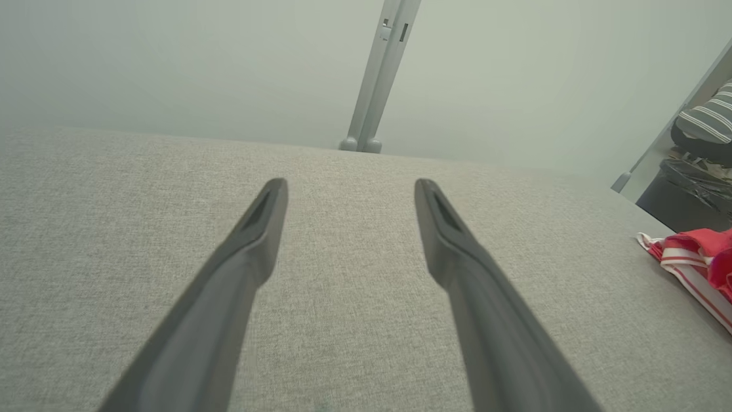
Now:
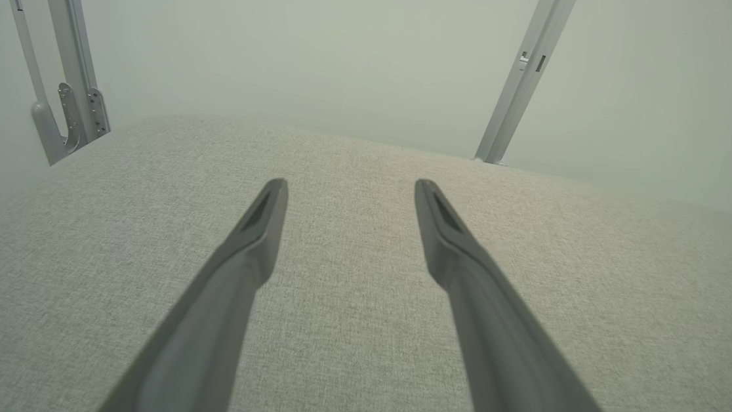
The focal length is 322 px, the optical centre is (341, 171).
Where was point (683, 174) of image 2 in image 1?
[534, 137]
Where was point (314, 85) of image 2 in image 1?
[139, 61]
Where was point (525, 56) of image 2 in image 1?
[386, 24]
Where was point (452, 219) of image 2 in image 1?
on the gripper
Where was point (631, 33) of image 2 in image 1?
[486, 1]
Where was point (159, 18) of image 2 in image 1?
out of view
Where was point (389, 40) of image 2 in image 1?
[230, 2]
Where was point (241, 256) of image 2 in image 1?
on the gripper
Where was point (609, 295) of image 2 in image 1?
hidden
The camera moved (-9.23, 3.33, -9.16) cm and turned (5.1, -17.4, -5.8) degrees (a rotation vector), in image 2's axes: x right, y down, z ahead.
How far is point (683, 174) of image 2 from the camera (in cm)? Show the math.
Match in image 1: (534, 137)
Lens distortion: too large to triangulate
Estimated depth ≈ 79.1 cm
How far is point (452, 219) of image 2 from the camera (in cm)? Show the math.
Match in image 1: it moves with the camera, so can't triangulate
Estimated depth ≈ 8.7 cm
